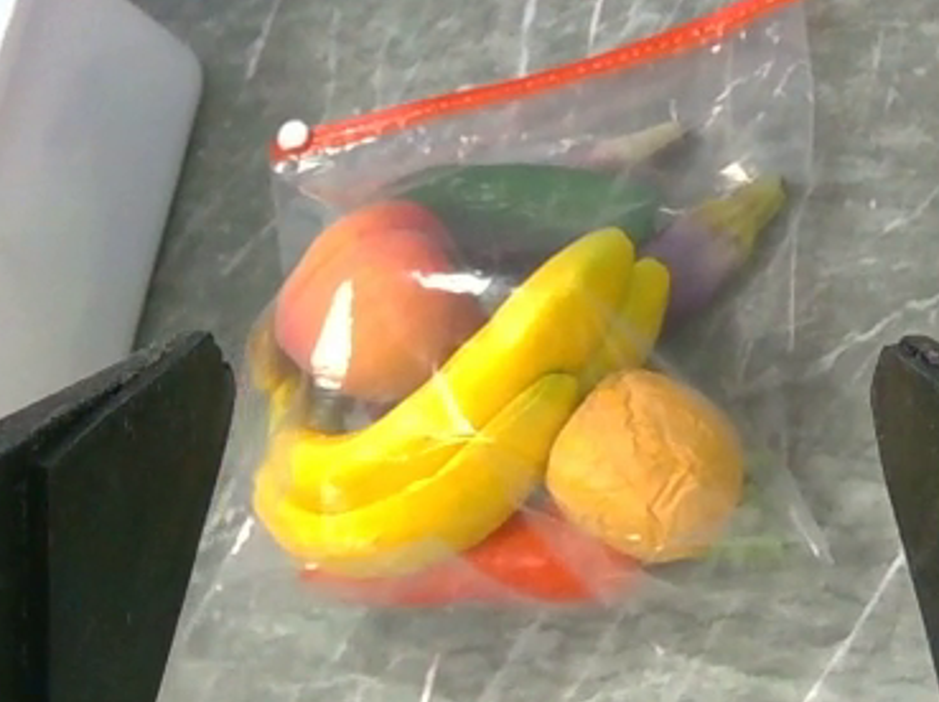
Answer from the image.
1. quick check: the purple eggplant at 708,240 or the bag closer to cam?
bag
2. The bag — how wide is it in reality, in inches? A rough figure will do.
8
